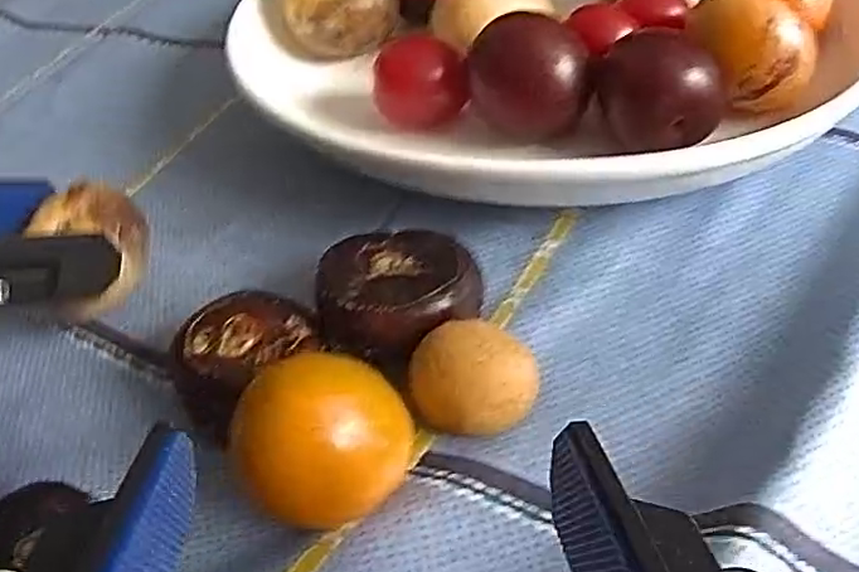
would the orange fruit located at [318, 432] be more than 2 centimeters across
Reply YES or NO.
=> YES
So which is further, the white plate or the orange fruit located at [318, 432]? Tell me briefly.
=> the white plate
distance the white plate located at [443, 165] and the orange fruit located at [318, 432]
Tell me briefly.
=> I get 7.9 centimeters.
